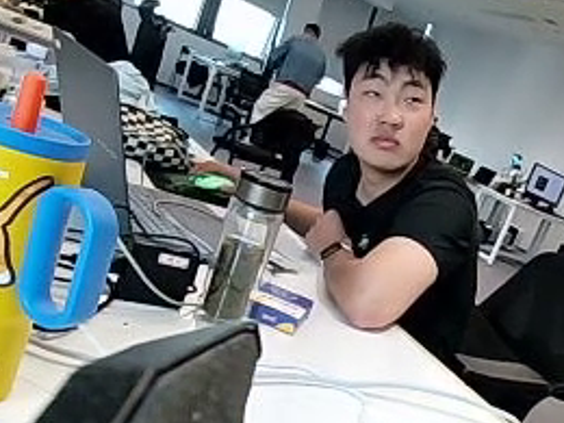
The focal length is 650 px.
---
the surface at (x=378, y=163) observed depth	1151 mm
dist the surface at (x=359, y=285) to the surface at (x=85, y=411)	912 mm
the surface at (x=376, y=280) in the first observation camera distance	962 mm
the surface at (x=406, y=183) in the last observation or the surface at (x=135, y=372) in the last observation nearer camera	the surface at (x=135, y=372) in the last observation
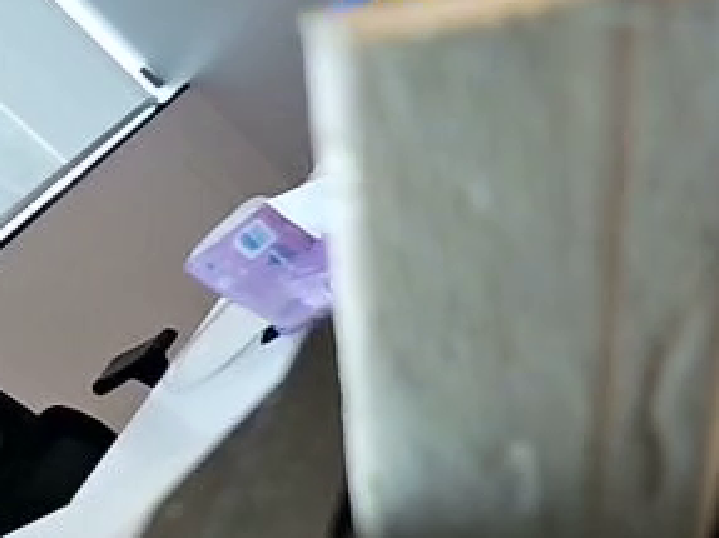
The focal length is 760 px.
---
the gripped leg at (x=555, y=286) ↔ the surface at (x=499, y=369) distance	7 mm
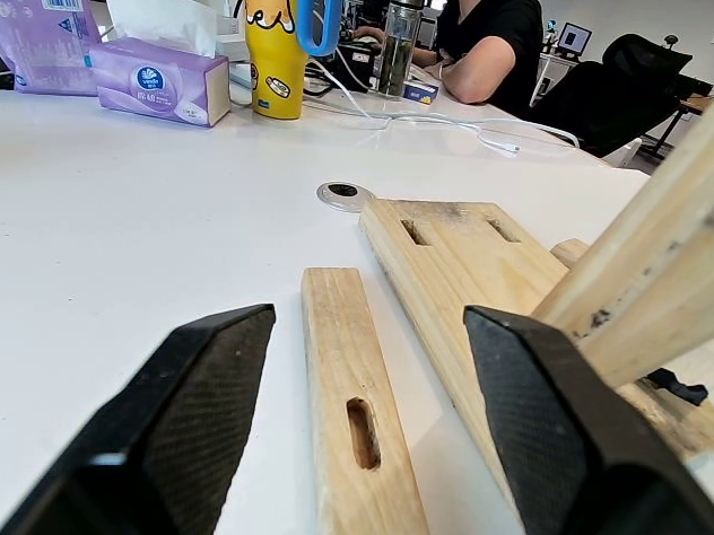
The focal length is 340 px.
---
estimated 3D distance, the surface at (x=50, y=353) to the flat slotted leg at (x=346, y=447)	143 mm
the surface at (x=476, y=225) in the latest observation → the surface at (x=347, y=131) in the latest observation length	311 mm
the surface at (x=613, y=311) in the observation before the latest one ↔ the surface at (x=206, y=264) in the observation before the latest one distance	694 mm
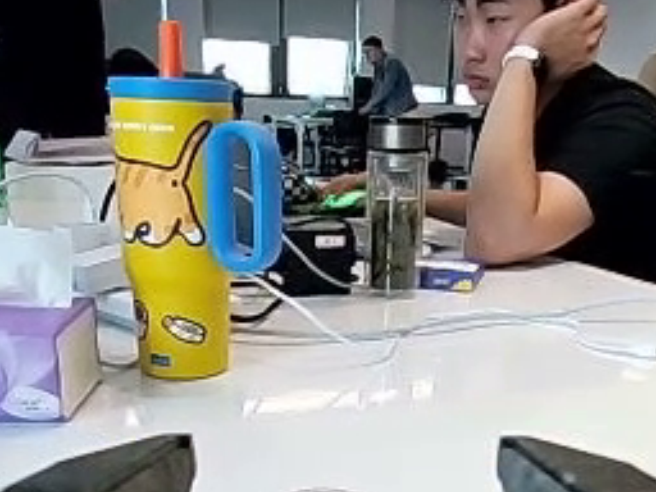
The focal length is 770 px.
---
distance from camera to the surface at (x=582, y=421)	506 mm
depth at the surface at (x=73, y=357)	503 mm
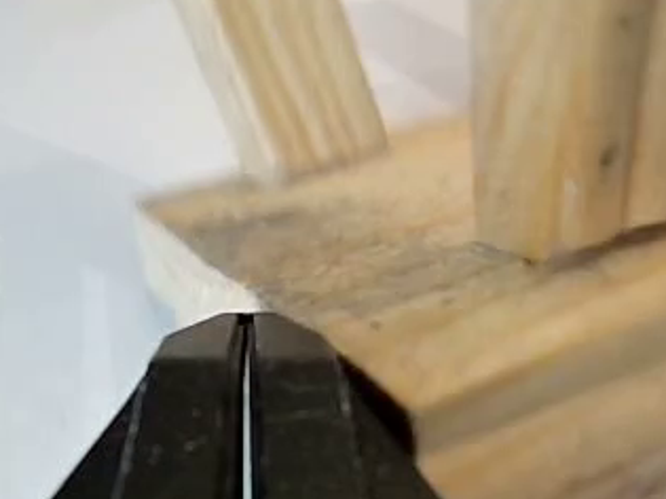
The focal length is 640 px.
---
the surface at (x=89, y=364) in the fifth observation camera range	162 mm
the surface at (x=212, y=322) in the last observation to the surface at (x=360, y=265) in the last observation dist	38 mm
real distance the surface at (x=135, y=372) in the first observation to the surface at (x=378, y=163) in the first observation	1095 mm
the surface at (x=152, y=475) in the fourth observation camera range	82 mm
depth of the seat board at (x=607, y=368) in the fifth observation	98 mm
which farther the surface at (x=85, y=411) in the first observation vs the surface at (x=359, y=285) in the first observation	the surface at (x=359, y=285) in the first observation
